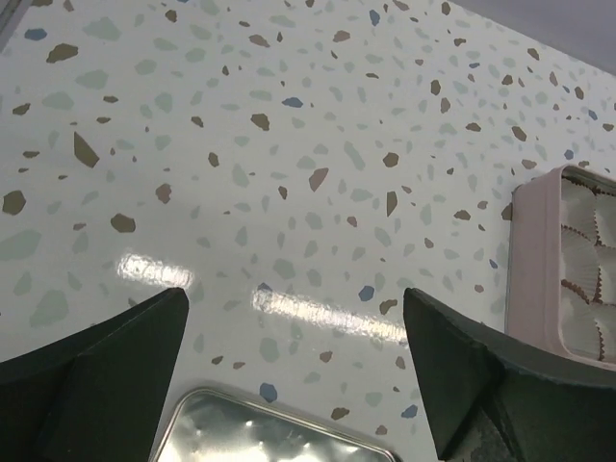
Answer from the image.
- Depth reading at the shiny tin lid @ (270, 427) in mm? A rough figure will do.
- 277 millimeters.
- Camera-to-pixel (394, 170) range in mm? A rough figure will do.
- Depth: 367 millimeters.
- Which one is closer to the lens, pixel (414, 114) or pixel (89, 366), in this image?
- That would be pixel (89, 366).
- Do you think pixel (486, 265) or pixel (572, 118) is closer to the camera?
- Pixel (486, 265).
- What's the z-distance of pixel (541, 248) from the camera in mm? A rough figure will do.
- Somewhere near 340 millimeters.
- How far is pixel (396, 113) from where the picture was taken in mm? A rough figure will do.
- I'd estimate 386 millimeters.
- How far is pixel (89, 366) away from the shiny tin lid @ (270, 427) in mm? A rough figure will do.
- Close to 227 millimeters.
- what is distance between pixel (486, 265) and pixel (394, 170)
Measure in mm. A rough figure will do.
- I get 130 millimeters.
